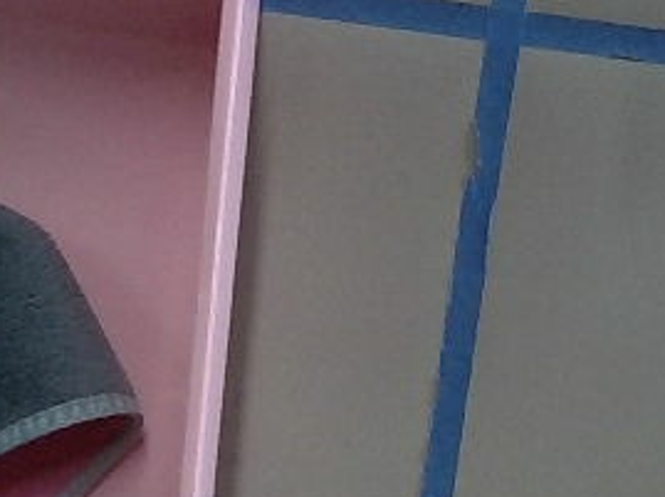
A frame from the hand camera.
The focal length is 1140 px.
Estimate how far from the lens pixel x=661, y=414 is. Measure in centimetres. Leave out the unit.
34.8
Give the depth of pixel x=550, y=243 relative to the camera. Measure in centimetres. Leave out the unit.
34.7
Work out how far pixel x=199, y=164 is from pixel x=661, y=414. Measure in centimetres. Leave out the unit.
16.1
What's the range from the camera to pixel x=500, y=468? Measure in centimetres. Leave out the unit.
35.0
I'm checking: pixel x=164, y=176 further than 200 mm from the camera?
yep
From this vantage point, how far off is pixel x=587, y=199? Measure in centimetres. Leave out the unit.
34.6
